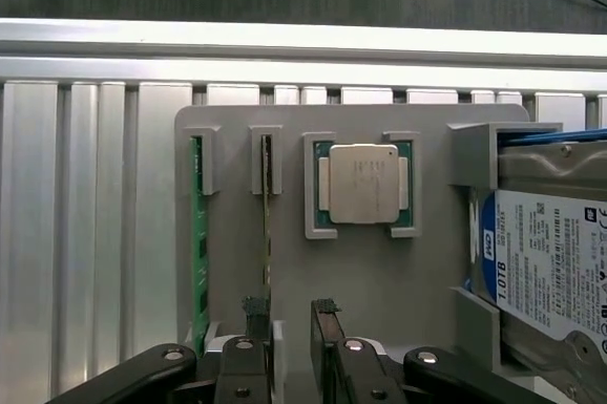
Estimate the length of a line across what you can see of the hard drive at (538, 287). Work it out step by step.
Physical span ≈ 10.0 cm
Endpoints: (538, 145), (538, 374)
Span in pixels = 374 − 145 = 229 px
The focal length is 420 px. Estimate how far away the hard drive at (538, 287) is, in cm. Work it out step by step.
Distance from the camera = focal length × physical span / span in pixels = 420 × 10.0 / 229 = 18.3 cm
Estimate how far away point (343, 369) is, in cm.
9.3
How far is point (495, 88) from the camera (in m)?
0.25
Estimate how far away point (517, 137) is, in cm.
20.4
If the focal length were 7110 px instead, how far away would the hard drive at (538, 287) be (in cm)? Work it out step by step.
Distance from the camera = focal length × physical span / span in pixels = 7110 × 10.0 / 229 = 310.5 cm
